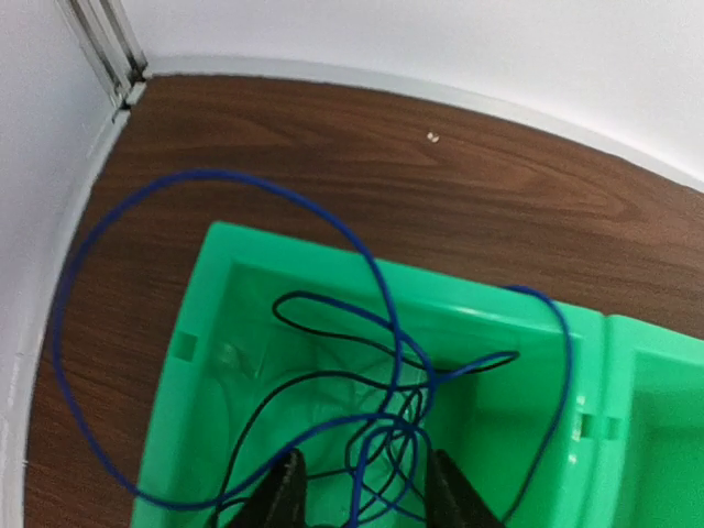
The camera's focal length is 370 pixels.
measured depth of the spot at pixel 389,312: 9.9 cm
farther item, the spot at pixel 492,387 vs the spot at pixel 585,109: The spot at pixel 585,109
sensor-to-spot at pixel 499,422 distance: 12.9 cm
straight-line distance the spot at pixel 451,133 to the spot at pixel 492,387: 15.0 cm
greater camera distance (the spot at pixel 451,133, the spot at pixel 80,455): The spot at pixel 451,133
